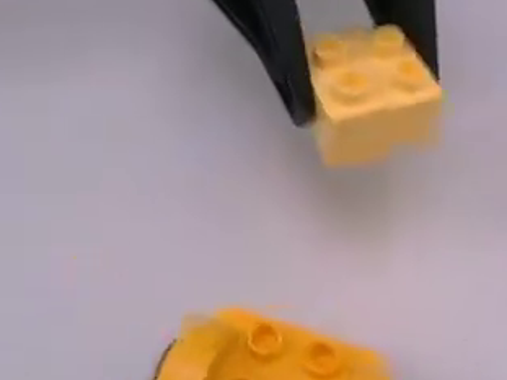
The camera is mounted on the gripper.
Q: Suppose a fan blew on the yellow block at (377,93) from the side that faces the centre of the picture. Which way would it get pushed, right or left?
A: Right.
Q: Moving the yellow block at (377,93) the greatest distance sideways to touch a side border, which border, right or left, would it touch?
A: Left.
